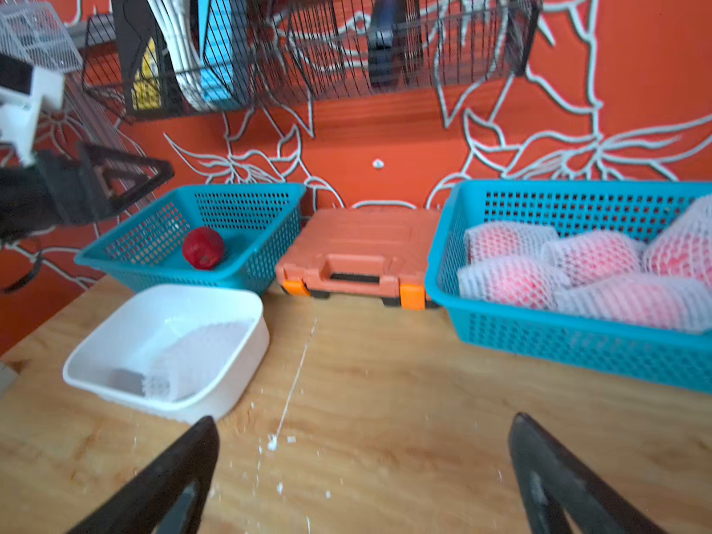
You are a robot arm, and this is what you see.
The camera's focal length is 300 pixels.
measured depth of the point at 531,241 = 41.3 cm
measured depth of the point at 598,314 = 31.2 cm
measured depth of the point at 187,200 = 70.1 cm
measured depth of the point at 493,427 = 30.9 cm
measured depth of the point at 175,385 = 34.6 cm
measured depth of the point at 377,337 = 42.1 cm
